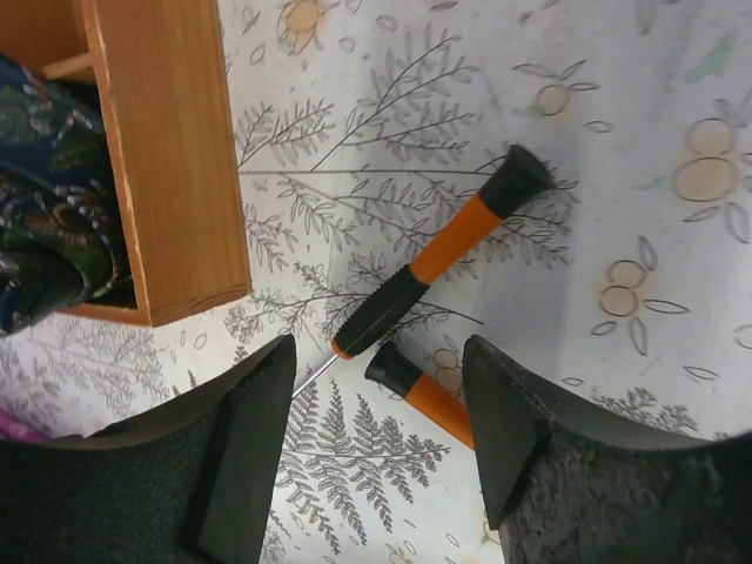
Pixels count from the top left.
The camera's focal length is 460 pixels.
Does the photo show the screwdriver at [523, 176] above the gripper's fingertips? Yes.
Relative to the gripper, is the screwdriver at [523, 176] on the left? No.
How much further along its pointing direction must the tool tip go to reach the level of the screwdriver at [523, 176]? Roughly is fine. 2 cm.
